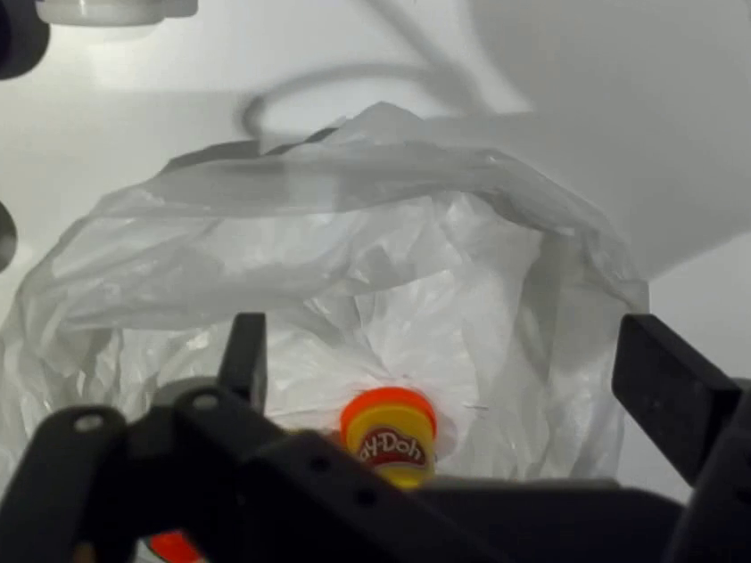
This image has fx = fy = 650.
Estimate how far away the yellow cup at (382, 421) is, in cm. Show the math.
Actual size ≈ 5.2 cm
Opposite edges: (352, 400), (436, 460)
Apparent size = √((436 − 352)² + (460 − 400)²) = 103 px
Distance from the camera = focal length × actual size / apparent size = 650 × 5.2 / 103 = 32.8 cm
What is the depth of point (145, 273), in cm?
27.0
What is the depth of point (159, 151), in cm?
29.5
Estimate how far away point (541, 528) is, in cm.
8.7
